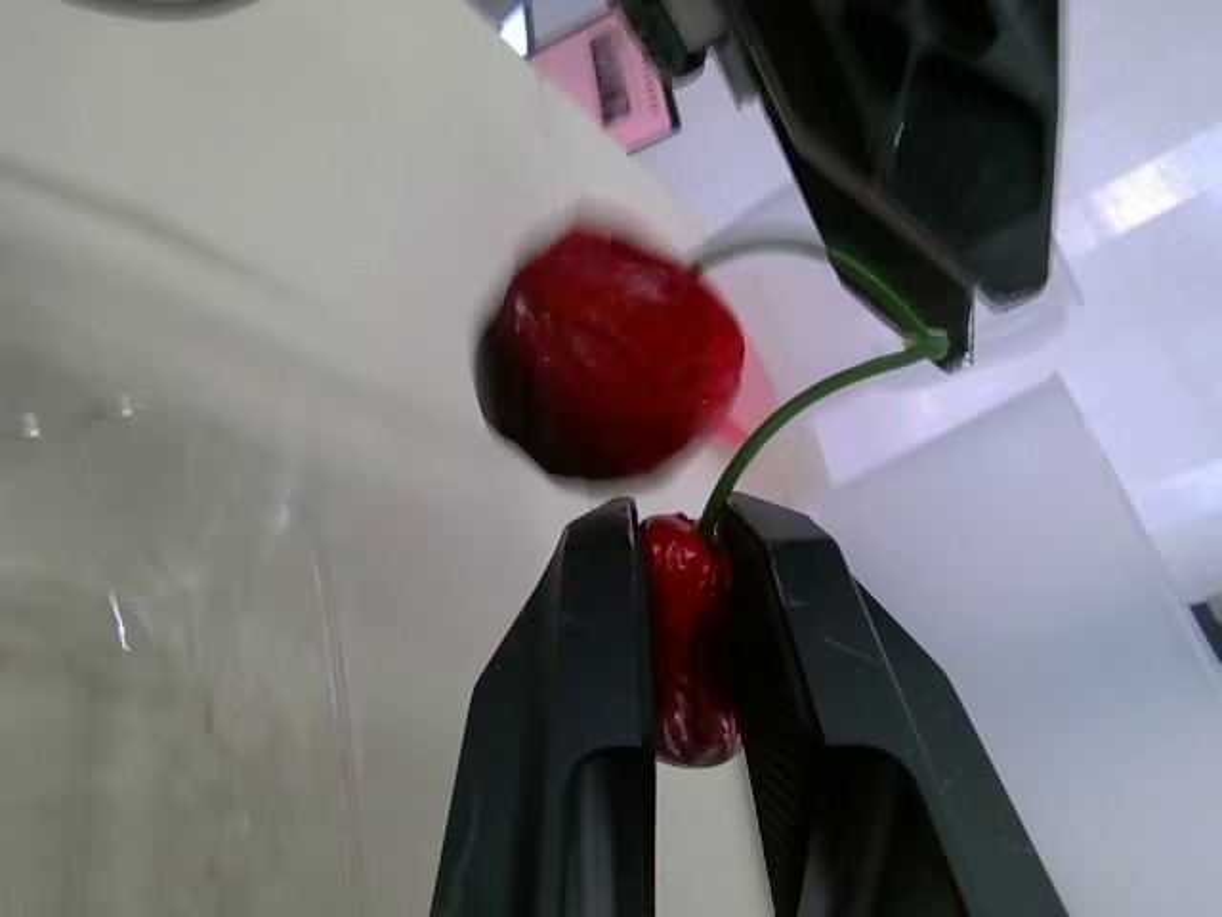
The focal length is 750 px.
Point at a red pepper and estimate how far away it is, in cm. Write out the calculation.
Location: (608, 362)
Edge pixels: (510, 285), (700, 436)
Size in the image = √((700 − 510)² + (436 − 285)²) = 243 px
Physical size ≈ 2.8 cm
Depth = focal length × physical size ÷ size in the image = 750 × 2.8 ÷ 243 = 8.6 cm
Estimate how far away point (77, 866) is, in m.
0.172
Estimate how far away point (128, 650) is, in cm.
19.8
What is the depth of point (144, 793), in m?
0.187
